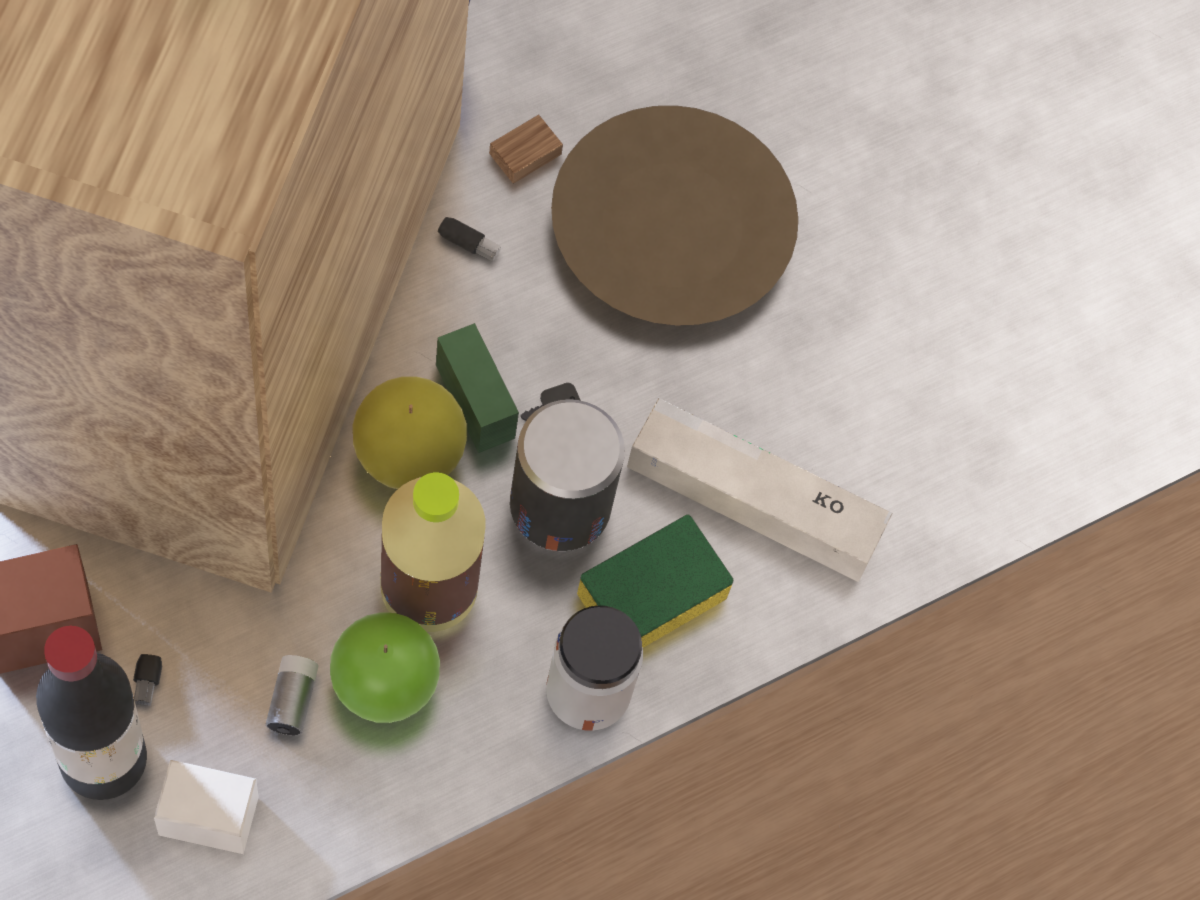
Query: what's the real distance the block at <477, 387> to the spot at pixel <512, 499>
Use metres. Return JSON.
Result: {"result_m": 0.08}
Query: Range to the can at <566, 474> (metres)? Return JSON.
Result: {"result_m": 1.80}
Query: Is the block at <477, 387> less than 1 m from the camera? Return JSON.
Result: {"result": false}
